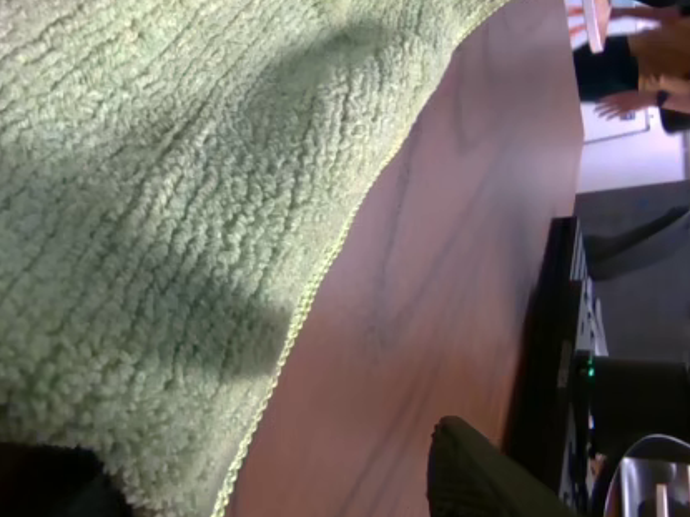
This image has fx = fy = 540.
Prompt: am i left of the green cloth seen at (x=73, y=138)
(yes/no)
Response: no

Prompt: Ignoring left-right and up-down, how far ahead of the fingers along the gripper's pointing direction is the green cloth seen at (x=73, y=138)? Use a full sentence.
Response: Along the gripper's pointing direction, the green cloth seen at (x=73, y=138) lies ahead of the fingertips by 0.013 meters.

